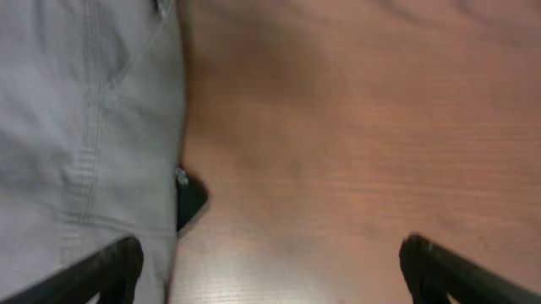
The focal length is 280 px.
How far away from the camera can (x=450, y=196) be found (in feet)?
0.924

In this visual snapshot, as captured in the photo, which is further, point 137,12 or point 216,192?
point 216,192

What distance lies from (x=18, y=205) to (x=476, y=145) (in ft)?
1.334

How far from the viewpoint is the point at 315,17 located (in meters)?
0.284

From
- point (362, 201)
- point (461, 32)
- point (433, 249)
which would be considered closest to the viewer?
point (433, 249)

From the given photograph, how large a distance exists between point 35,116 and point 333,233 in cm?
26.3

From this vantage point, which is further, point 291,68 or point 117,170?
point 291,68

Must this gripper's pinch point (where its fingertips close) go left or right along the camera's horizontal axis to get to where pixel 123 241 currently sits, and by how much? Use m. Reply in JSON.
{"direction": "left", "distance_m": 0.046}

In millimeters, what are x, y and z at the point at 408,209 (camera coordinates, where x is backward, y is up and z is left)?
(-276, -58, -137)

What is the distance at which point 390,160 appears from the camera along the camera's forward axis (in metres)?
0.279

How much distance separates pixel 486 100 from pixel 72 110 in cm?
39.7

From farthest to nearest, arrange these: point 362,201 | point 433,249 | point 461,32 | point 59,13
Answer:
point 461,32 → point 362,201 → point 59,13 → point 433,249

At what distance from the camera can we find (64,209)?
0.204 m

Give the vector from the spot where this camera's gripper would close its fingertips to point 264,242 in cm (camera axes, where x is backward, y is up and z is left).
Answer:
(-16.2, -5.1, 0.7)

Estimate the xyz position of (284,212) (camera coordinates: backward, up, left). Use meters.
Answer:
(-0.262, -0.057, -0.011)

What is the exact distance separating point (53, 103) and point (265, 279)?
0.745ft

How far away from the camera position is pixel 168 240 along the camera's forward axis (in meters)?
0.222

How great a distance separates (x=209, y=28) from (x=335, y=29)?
129 mm

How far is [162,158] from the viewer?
22.2 cm

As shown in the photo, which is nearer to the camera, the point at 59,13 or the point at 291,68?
the point at 59,13

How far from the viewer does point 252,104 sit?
0.269m

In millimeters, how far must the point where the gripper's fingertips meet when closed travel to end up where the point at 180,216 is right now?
166

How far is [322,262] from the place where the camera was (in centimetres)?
26.2

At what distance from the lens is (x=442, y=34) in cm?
29.8

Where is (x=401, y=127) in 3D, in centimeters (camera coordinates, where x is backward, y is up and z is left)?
(-28.3, 2.5, -13.2)

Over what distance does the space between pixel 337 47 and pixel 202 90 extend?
0.145m

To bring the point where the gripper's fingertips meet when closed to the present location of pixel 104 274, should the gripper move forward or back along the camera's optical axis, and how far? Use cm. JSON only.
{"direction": "back", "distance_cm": 2.1}
